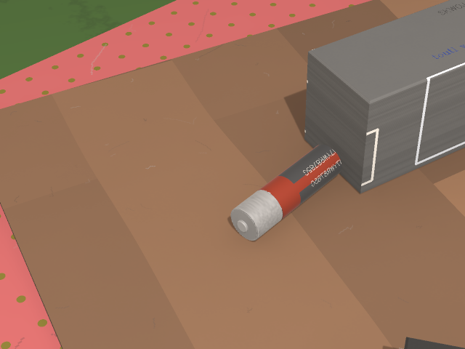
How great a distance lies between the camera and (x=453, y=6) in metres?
0.364

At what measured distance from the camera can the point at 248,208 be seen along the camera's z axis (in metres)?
0.323

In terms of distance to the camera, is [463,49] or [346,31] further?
[346,31]

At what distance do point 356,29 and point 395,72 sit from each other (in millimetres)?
112

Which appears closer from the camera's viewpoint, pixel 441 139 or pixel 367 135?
pixel 367 135

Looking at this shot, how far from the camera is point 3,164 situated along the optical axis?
367mm

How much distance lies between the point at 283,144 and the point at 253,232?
0.060m

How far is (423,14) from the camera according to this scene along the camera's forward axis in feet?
1.182

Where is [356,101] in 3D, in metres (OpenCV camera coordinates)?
(0.046, -0.027, 0.325)

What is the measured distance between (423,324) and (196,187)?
10.6cm

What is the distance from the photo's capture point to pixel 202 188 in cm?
35.3

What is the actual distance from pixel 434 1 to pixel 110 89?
17.6 cm

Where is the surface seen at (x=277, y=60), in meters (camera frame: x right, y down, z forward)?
(0.022, -0.054, 0.418)

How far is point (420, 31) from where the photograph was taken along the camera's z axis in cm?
35.1

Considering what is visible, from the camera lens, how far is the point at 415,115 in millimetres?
336

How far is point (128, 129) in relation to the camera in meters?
0.382

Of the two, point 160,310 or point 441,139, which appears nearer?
point 160,310
